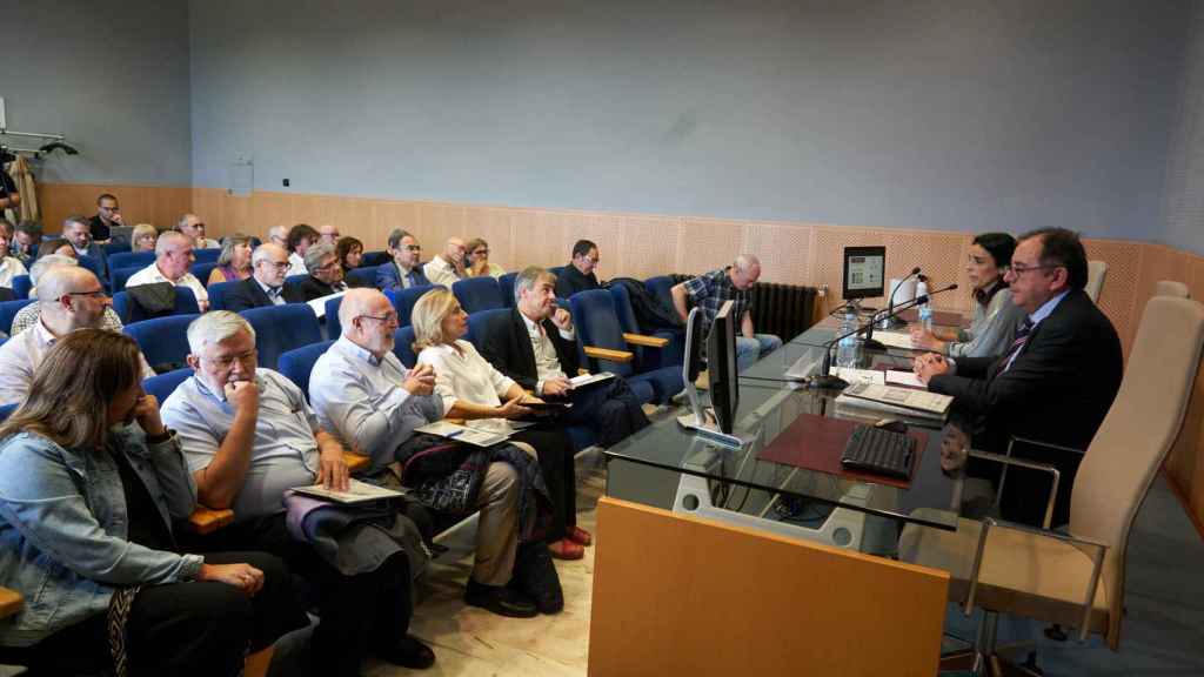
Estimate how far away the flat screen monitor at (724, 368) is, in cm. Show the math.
Opposite edges: (723, 304), (730, 434)
Physical size ≈ 36.4 cm
Apparent size = √((730 - 723)² + (434 - 304)²) = 130 px
Focal length ≈ 800 px
Depth = focal length · physical size / apparent size = 800 · 36.4 / 130 = 224.0 cm
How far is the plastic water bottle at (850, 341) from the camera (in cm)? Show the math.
Opposite edges: (853, 304), (845, 366)
Physical size ≈ 28.7 cm
Apparent size = √((853 - 845)² + (366 - 304)²) = 63 px
Depth = focal length · physical size / apparent size = 800 · 28.7 / 63 = 364.4 cm
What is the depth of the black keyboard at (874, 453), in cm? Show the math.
Opposite edges: (841, 458), (916, 458)
Physical size ≈ 19.6 cm
Apparent size = 916 - 841 = 75 px
Depth = focal length · physical size / apparent size = 800 · 19.6 / 75 = 209.1 cm
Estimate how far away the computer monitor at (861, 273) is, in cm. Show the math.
Opposite edges: (863, 246), (863, 299)
Physical size ≈ 33.9 cm
Apparent size = 299 - 246 = 53 px
Depth = focal length · physical size / apparent size = 800 · 33.9 / 53 = 511.7 cm
